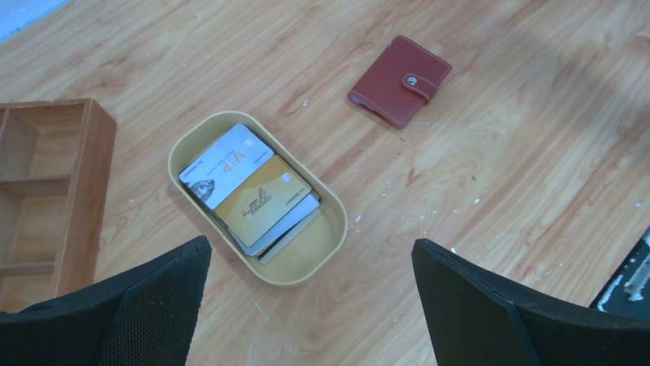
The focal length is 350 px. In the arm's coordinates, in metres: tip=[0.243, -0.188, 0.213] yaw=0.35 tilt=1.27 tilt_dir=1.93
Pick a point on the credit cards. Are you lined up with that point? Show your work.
Credit cards: at (250, 183)
Spot straight below the gripper: (322, 298)
Gap right in the image ≈ -0.073 m
Gap up in the image ≈ 0.107 m
Image right, in the arm's axes = (cos(yaw), sin(yaw)) = (cos(0.35), sin(0.35)) = (0.939, 0.343)
Image up, in the arm's axes = (-sin(yaw), cos(yaw)) = (-0.343, 0.939)
Move = gap right × image right + gap up × image up = -0.073 × (0.939, 0.343) + 0.107 × (-0.343, 0.939) = (-0.105, 0.075) m
Target = tip + move = (0.243, -0.188) + (-0.105, 0.075) = (0.138, -0.113) m
Distance to move = √((-0.105)² + 0.075²) = 0.129 m
Lined up (within 0.02 m)? 0.129 ≥ 0.02, so no
